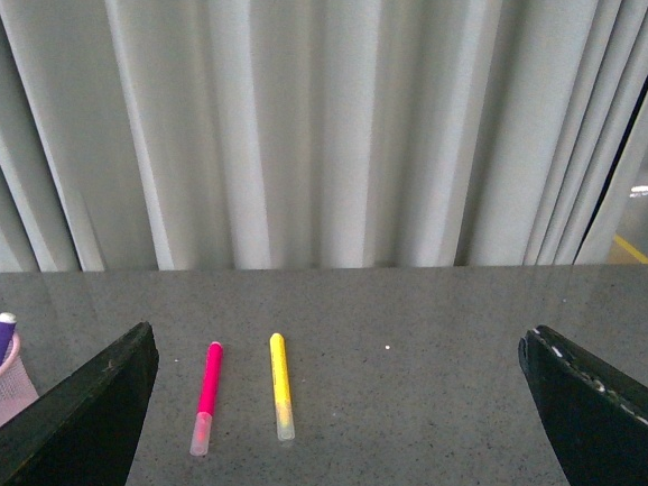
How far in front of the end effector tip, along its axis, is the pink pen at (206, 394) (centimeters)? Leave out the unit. 23.0
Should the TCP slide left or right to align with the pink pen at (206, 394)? left
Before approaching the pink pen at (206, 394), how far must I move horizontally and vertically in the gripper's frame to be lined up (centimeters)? left: 9.7; down: 28.8
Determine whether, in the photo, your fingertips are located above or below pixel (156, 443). above
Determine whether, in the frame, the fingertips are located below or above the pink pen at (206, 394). above
